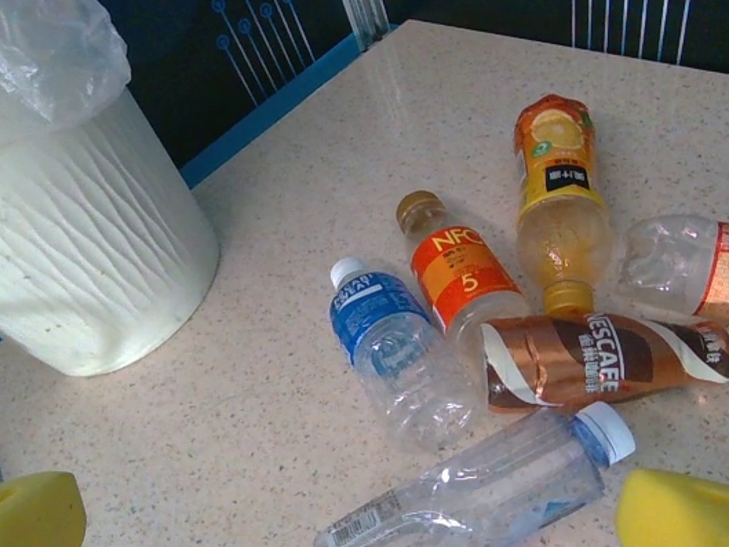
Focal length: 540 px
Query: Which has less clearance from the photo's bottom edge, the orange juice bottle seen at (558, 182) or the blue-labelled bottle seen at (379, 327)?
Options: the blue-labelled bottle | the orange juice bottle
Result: the blue-labelled bottle
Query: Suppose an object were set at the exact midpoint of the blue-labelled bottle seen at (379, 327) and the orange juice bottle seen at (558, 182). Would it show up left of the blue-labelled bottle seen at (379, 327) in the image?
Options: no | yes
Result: no
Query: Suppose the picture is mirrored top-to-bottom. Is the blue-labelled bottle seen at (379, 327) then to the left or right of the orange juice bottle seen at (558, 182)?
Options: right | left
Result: left
